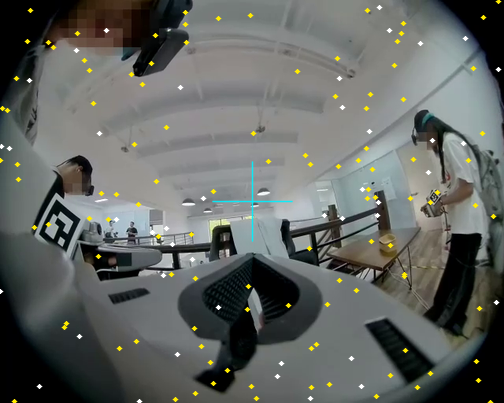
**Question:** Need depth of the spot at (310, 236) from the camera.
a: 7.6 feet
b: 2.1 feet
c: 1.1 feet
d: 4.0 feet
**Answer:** d

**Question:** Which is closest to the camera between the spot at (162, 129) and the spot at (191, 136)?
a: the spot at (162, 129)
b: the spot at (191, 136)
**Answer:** a

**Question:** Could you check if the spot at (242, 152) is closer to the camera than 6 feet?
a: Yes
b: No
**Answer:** b

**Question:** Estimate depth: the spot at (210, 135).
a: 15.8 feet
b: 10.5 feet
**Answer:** b

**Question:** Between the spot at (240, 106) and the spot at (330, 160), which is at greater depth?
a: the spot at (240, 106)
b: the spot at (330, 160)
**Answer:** b

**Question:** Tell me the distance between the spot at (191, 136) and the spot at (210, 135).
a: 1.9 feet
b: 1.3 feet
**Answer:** a

